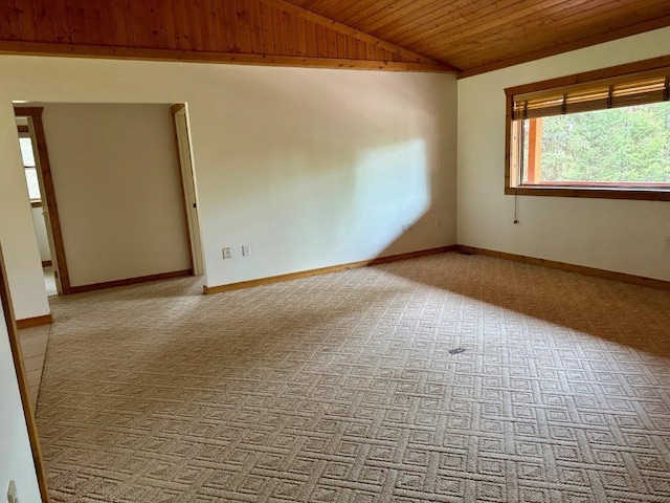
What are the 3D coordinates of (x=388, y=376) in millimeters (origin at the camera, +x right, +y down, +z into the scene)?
(327, 760, 2697)

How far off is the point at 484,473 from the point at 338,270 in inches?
144

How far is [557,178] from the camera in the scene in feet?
16.5

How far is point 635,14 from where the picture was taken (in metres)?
3.74

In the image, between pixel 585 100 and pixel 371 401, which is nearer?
pixel 371 401

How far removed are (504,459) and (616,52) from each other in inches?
157

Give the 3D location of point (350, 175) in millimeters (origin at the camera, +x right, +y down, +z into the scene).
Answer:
(181, -907, 5309)

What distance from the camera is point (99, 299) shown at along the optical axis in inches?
187

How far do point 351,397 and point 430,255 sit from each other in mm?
3811

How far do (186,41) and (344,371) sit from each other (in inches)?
137

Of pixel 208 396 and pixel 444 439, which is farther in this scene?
pixel 208 396

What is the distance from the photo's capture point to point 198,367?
9.60ft

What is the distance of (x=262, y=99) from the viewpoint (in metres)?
4.70

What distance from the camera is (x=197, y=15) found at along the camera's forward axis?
428 cm

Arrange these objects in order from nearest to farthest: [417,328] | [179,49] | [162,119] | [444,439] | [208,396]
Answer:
[444,439] < [208,396] < [417,328] < [179,49] < [162,119]

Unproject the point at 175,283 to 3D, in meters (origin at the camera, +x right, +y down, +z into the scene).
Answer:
(-1.90, 0.38, 5.28)

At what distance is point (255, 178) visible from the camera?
15.7 ft

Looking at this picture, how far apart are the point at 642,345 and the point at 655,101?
233cm

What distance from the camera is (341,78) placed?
5.09 meters

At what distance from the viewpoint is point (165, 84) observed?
4238mm

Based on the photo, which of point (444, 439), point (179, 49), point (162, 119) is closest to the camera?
point (444, 439)

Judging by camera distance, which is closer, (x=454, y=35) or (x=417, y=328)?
(x=417, y=328)

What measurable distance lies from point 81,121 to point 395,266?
13.0 feet
